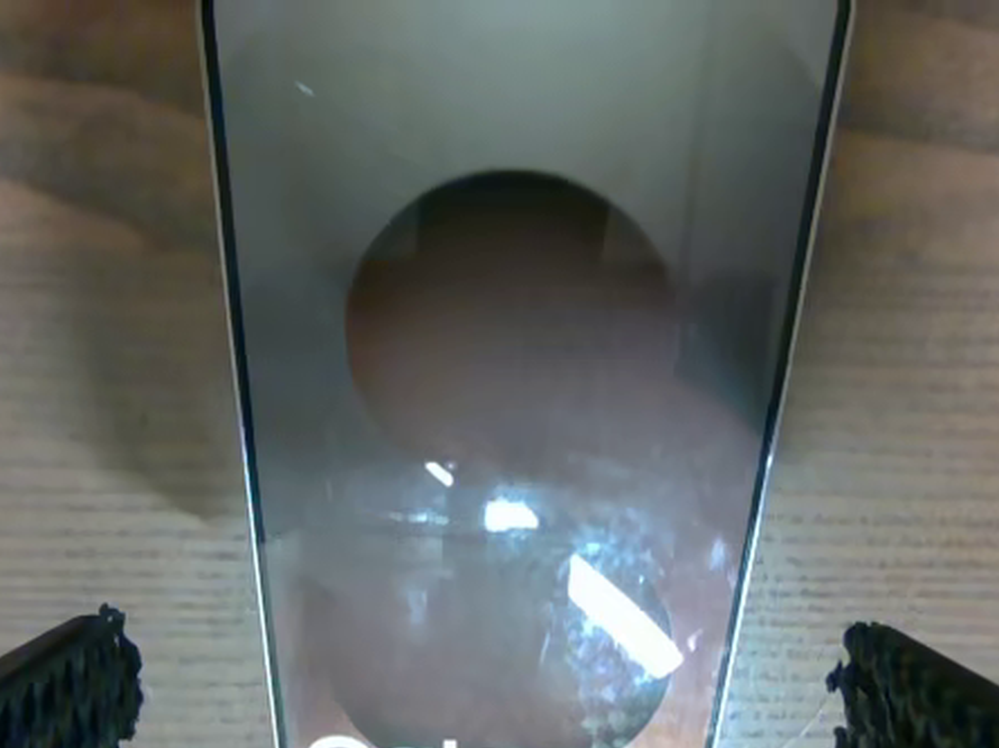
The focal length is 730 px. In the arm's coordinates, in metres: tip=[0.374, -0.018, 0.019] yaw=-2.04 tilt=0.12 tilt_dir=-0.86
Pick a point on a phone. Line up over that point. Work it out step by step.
Phone: pixel (519, 405)
Going straight down, the gripper lands at: (489, 579)
Offset right in the image ≈ 0.004 m
Offset up in the image ≈ 0.029 m
Image right, in the arm's axes = (cos(yaw), sin(yaw)) = (cos(-2.04), sin(-2.04)) = (-0.452, -0.892)
Image up, in the arm's axes = (-sin(yaw), cos(yaw)) = (0.892, -0.452)
Move = offset right × image right + offset up × image up = 0.004 × (-0.452, -0.892) + 0.029 × (0.892, -0.452) = (0.024, -0.017) m
New position = tip + move = (0.374, -0.018) + (0.024, -0.017) = (0.398, -0.035) m
Distance to move = √(0.024² + (-0.017)²) = 0.029 m
Lined up already (within 0.02 m)? 0.029 ≥ 0.02, so no
